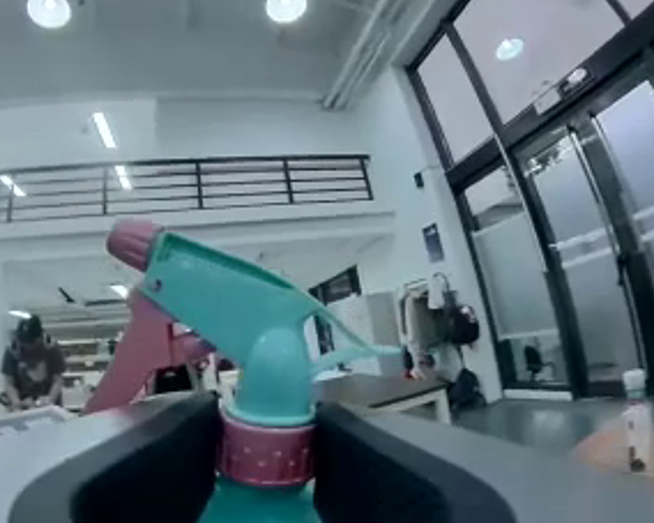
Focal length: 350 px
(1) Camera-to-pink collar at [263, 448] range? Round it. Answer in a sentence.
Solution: From the viewpoint of this photo, the pink collar at [263, 448] is 0.1 m away.
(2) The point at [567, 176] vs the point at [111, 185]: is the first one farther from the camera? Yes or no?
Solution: no
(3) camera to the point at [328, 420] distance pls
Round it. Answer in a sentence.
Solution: The distance from the camera to the point at [328, 420] is 0.1 m.
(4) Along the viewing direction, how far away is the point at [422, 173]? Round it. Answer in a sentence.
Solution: The estimated depth of the point at [422, 173] from the camera is 3.8 m.
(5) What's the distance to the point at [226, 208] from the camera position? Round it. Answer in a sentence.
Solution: From the lens, the point at [226, 208] is about 3.8 m away.
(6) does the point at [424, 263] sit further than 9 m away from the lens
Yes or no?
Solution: no
